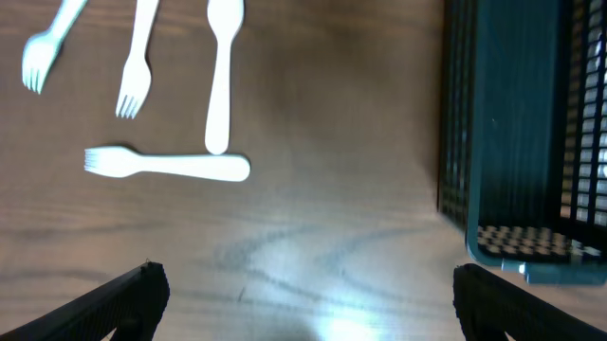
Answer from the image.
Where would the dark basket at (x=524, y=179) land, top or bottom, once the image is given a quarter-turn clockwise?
Bottom.
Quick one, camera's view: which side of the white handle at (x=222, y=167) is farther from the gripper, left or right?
Left.
